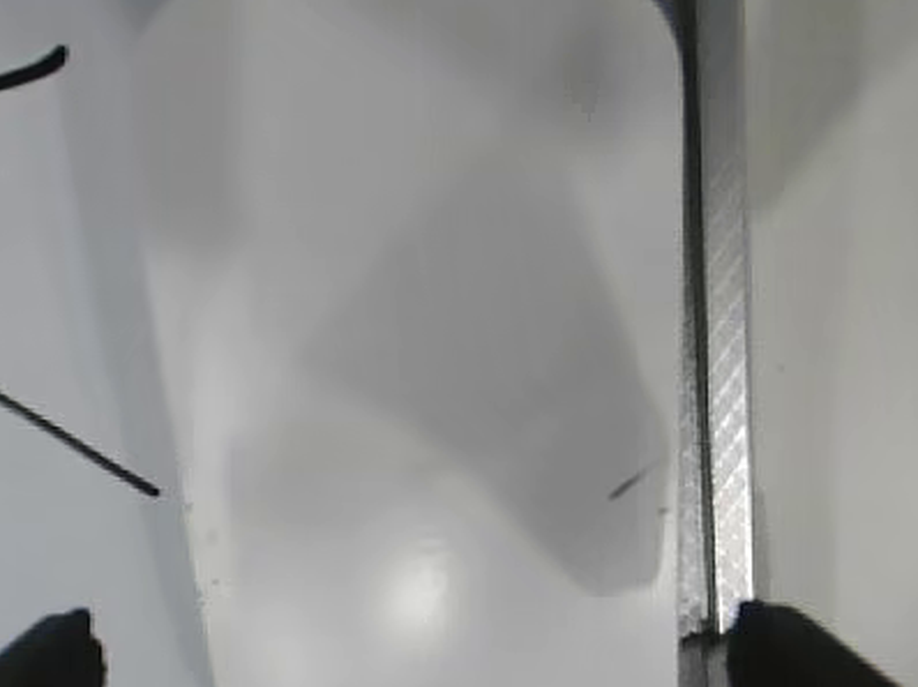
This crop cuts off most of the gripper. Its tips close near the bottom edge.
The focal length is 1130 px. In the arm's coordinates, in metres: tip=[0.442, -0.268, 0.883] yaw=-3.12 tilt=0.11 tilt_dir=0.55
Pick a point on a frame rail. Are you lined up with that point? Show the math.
Frame rail: at (720, 395)
Where the gripper would land: (421, 578)
Gap right in the image ~ 0.040 m
Gap up in the image ~ 0.011 m
Image right, in the arm's axes = (cos(yaw), sin(yaw)) = (cos(-3.12), sin(-3.12)) = (-1.000, -0.022)
Image up, in the arm's axes = (-sin(yaw), cos(yaw)) = (0.022, -1.000)
Move = gap right * image right + gap up * image up = 0.040 * (-1.000, -0.022) + 0.011 * (0.022, -1.000) = (-0.040, -0.012) m
New position = tip + move = (0.442, -0.268) + (-0.040, -0.012) = (0.402, -0.280) m
Distance to move = sqrt((-0.040)**2 + (-0.012)**2) = 0.042 m
Lined up (within 0.02 m)? 0.042 >= 0.02, so no
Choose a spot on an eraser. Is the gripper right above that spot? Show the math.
Eraser: at (416, 395)
Where the gripper would land: (421, 578)
Gap right in the image ~ -0.001 m
Gap up in the image ~ 0.024 m
Image right, in the arm's axes = (cos(yaw), sin(yaw)) = (cos(-3.12), sin(-3.12)) = (-1.000, -0.022)
Image up, in the arm's axes = (-sin(yaw), cos(yaw)) = (0.022, -1.000)
Move = gap right * image right + gap up * image up = -0.001 * (-1.000, -0.022) + 0.024 * (0.022, -1.000) = (0.002, -0.024) m
New position = tip + move = (0.442, -0.268) + (0.002, -0.024) = (0.444, -0.292) m
Distance to move = sqrt(0.002**2 + (-0.024)**2) = 0.024 m
Lined up (within 0.02 m)? 0.024 >= 0.02, so no
